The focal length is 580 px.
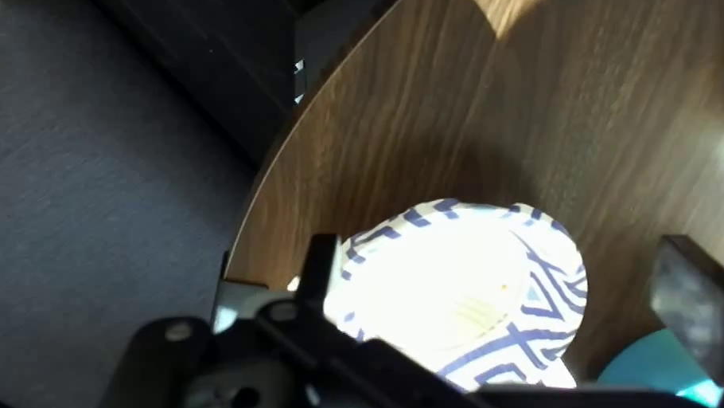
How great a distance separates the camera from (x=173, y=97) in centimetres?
113.7

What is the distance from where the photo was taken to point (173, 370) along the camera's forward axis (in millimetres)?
98

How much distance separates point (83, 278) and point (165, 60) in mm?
497

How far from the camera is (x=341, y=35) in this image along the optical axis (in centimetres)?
93.1

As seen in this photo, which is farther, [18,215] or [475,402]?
[18,215]

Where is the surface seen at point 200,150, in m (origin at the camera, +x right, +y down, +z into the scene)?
(-0.304, -0.102, 1.110)

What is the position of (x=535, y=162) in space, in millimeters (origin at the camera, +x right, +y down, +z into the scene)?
(92, -22, 307)

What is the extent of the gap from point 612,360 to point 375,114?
0.250m

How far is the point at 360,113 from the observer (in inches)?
11.10

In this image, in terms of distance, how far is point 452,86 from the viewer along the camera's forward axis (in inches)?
10.99

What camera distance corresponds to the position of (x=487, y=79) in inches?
11.00

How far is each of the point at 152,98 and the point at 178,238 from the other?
258 millimetres

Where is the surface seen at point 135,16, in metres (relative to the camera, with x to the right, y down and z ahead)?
(-0.465, -0.386, 1.213)

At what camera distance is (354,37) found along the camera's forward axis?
0.269 metres

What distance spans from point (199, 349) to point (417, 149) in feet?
0.675

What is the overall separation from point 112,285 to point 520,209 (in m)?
0.936

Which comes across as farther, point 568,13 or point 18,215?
point 18,215

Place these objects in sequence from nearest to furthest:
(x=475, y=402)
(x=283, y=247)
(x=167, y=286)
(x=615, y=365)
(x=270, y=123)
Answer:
(x=475, y=402)
(x=283, y=247)
(x=615, y=365)
(x=167, y=286)
(x=270, y=123)

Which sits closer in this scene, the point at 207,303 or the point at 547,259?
the point at 547,259

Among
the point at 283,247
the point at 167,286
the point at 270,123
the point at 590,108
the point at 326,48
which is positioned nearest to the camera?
the point at 590,108

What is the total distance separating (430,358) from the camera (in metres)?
0.357

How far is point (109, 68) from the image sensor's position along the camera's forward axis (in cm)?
101.7

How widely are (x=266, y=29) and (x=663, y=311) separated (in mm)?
1203
